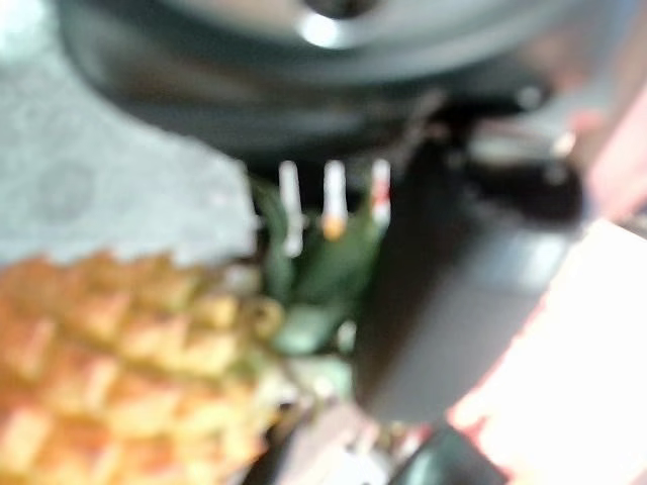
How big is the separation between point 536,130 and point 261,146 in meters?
0.051

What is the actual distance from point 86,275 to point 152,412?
0.042m

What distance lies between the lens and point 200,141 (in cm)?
6.3

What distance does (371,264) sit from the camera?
83 millimetres

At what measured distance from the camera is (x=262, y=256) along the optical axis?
0.105 metres

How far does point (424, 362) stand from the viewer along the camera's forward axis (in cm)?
6.5

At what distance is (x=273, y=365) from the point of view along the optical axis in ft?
0.293

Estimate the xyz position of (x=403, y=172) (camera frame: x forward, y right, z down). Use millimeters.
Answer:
(61, 13, -16)

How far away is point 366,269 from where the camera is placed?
0.091 m

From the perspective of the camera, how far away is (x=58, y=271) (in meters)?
0.085

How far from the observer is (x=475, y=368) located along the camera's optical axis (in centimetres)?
6.4

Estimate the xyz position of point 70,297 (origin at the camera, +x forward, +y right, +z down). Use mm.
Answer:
(79, -70, 11)

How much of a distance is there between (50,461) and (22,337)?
29mm

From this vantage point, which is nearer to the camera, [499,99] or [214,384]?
[499,99]

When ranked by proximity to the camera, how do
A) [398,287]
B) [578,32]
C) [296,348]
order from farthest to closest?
[296,348]
[398,287]
[578,32]

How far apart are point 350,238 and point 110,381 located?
7.3cm
